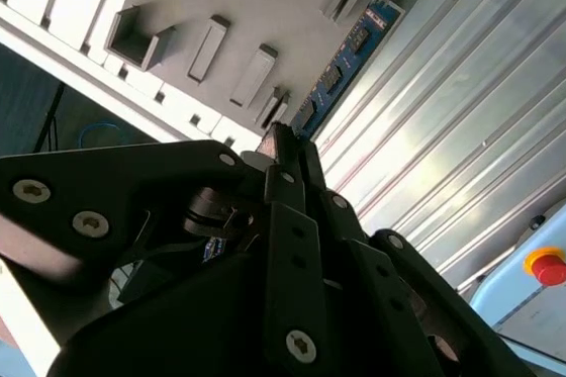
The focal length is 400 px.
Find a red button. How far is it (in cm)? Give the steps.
Pixel: (552, 272)
Opposite edges: (544, 256), (558, 284)
Apparent span = sqrt((558 - 544)^2 + (284 - 256)^2) = 31 px
Physical span ≈ 2.8 cm
Depth = focal length * physical span / apparent span = 400 * 2.8 / 31 = 36.1 cm
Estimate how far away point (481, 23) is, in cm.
32.4
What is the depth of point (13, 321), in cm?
7.4
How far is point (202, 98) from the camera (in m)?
0.374
